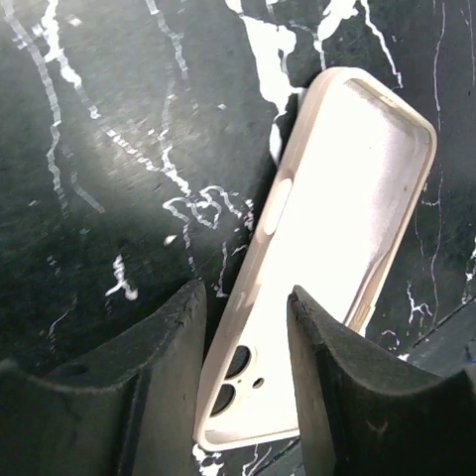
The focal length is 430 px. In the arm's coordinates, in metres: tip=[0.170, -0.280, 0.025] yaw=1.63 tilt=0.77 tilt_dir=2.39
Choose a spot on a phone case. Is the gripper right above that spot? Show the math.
Phone case: at (362, 143)
Spot straight below the gripper: (237, 288)
Offset right in the picture ≈ 0.059 m
Offset up in the picture ≈ 0.047 m
Picture right, in the arm's axes = (cos(yaw), sin(yaw)) = (cos(1.63), sin(1.63)) = (-0.059, 0.998)
Picture up, in the arm's axes = (-sin(yaw), cos(yaw)) = (-0.998, -0.059)
Move = offset right * picture right + offset up * picture up = 0.059 * (-0.059, 0.998) + 0.047 * (-0.998, -0.059) = (-0.050, 0.056) m
New position = tip + move = (0.170, -0.280) + (-0.050, 0.056) = (0.120, -0.224) m
Length of the move = sqrt((-0.050)^2 + 0.056^2) = 0.075 m
Lined up (within 0.02 m)? 0.075 >= 0.02, so no
